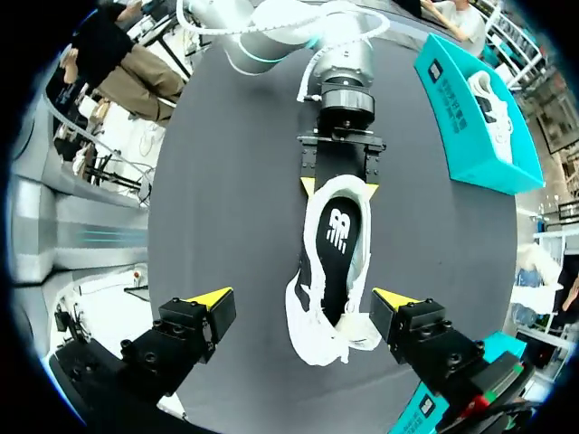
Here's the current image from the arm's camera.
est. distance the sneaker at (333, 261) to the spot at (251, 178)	19.7 centimetres
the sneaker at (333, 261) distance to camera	26.6 centimetres
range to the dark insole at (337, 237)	26.7 centimetres
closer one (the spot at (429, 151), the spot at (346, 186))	the spot at (346, 186)
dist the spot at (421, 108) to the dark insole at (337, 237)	37.0 centimetres
